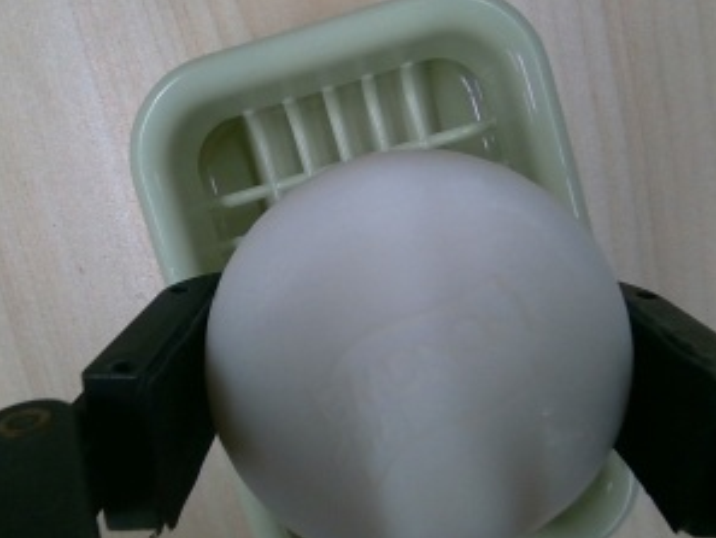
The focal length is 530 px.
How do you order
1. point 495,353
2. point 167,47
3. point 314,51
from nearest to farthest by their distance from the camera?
point 495,353 → point 314,51 → point 167,47

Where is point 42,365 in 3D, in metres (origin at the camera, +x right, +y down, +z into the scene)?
(-0.086, 0.026, 0.142)

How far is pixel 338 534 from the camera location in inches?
2.73

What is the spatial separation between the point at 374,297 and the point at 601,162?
0.328ft

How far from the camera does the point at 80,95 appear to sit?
133 millimetres

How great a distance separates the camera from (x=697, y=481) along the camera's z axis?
6.6 centimetres

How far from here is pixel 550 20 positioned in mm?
132

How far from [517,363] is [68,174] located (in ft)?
0.41

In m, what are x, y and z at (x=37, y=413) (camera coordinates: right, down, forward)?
(-0.038, 0.017, 0.061)

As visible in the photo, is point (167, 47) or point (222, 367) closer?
point (222, 367)

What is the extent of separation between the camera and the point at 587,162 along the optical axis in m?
0.14

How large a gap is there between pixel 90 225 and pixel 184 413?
0.09 metres

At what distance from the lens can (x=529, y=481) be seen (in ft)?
0.22

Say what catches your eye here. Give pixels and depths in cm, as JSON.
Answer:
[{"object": "dish", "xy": [191, 112], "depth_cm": 10.2}, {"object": "white soap", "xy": [420, 351], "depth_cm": 6.4}]

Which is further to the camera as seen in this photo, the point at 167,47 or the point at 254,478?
the point at 167,47

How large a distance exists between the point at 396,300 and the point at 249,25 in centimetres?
9.9

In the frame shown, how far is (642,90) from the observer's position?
0.443ft

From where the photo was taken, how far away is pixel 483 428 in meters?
0.07
